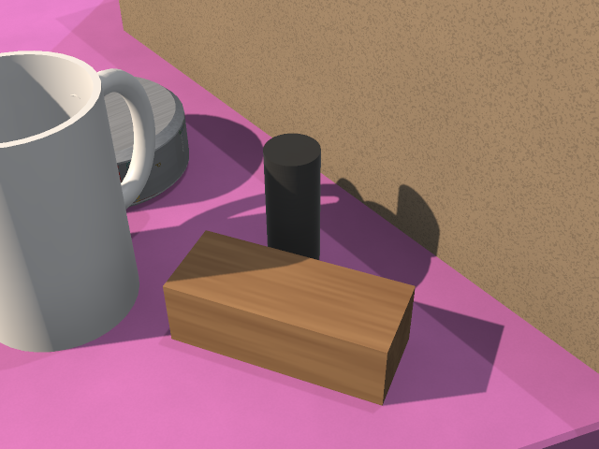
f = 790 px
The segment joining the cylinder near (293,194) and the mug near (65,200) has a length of 4 inches.
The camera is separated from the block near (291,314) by 12 inches.
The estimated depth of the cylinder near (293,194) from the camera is 13 inches.
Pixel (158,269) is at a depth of 14 inches.
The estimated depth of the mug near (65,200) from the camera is 11 inches.
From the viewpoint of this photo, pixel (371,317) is 12 inches away.
